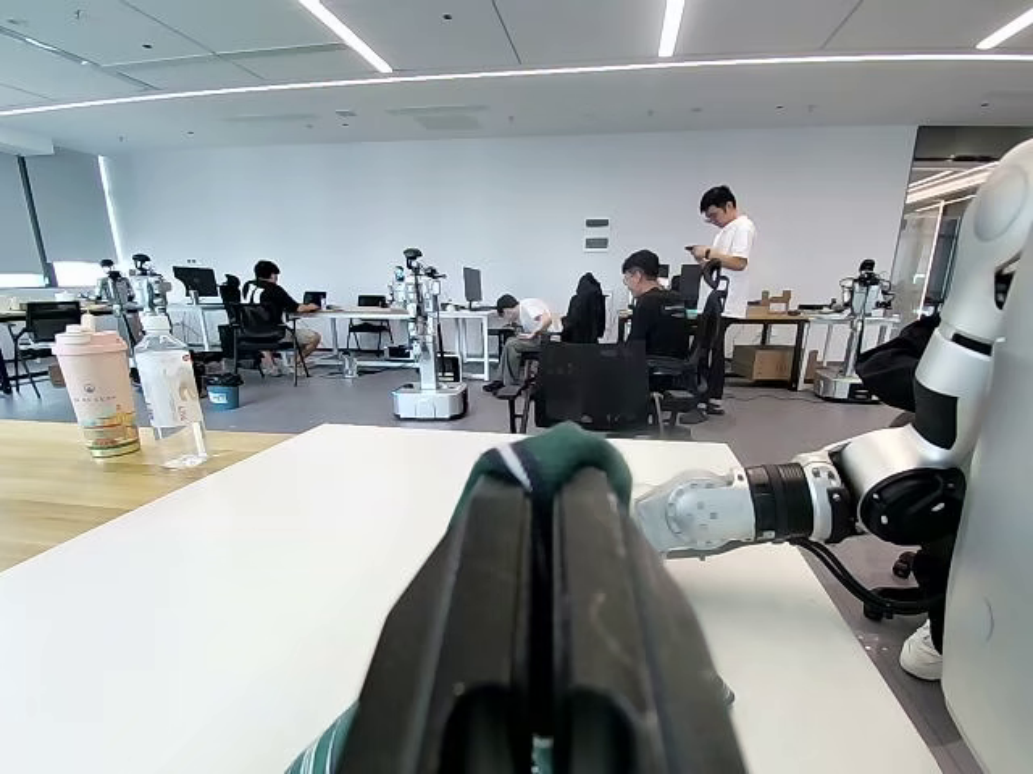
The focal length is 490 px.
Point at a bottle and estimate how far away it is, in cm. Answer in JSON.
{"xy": [163, 363], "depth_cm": 63.2}
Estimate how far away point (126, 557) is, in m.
0.434
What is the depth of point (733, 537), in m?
0.357
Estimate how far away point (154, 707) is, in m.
0.287
